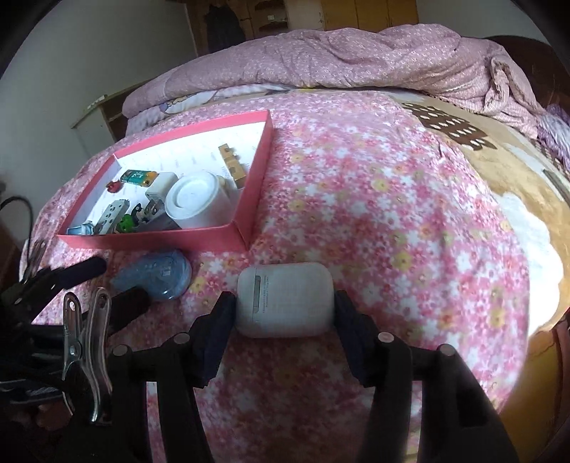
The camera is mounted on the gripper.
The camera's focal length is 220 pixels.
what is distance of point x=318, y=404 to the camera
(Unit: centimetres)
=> The depth of point x=318, y=404 is 9 cm.
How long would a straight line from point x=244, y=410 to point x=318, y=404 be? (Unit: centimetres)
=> The real-world distance between point x=244, y=410 and point x=318, y=404 is approximately 4 cm.
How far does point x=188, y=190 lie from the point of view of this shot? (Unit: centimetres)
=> From the viewpoint of this photo, point x=188, y=190 is 13 cm away.
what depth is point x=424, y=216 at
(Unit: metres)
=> The z-distance from the camera to point x=424, y=216 is 0.13 m.
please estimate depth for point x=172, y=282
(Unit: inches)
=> Relative to the camera, point x=172, y=282 sits at a depth of 5 in.
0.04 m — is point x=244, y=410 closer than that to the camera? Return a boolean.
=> False
